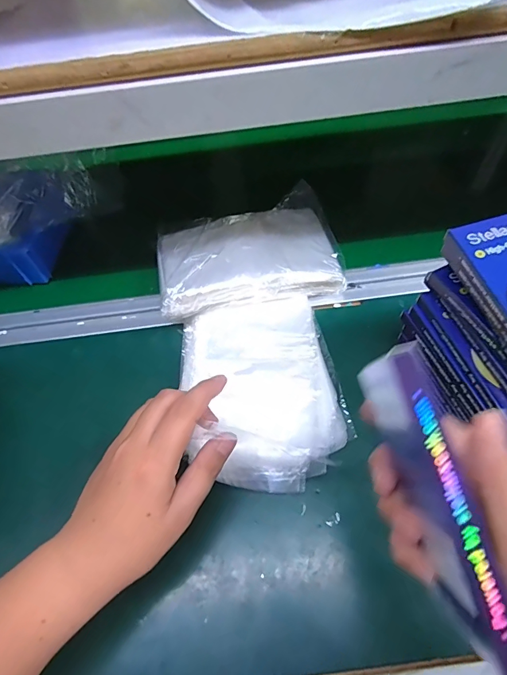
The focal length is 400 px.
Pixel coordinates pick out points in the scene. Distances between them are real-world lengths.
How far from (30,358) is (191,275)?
18.3 cm

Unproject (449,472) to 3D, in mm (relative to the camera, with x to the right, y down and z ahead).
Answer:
(79, 54, 162)

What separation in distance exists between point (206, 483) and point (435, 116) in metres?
0.600

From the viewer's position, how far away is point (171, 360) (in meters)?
0.417

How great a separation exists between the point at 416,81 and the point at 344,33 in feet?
0.208

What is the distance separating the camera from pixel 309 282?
1.334 ft

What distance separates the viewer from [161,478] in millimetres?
239

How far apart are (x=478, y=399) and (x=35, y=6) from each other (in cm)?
45.3

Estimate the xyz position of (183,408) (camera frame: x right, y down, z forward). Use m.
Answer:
(-0.044, 0.045, 0.256)

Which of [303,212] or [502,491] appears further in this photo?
[303,212]

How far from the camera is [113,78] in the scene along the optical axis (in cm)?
25.9

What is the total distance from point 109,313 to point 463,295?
1.128ft

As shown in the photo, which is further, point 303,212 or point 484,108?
point 484,108

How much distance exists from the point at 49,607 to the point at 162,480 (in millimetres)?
90

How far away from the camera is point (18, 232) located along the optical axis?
0.406 metres

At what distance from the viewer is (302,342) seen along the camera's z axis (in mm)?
383

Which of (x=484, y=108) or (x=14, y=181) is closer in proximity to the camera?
(x=14, y=181)

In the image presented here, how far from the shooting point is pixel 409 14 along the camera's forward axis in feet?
0.823

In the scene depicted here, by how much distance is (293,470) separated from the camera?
32.6 centimetres

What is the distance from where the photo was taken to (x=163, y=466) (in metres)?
0.240

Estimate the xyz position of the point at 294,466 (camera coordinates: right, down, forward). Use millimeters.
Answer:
(33, 104, 328)

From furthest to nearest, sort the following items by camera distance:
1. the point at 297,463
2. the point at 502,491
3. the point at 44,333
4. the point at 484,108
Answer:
1. the point at 484,108
2. the point at 44,333
3. the point at 297,463
4. the point at 502,491

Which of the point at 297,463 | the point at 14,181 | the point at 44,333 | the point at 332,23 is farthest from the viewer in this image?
the point at 44,333
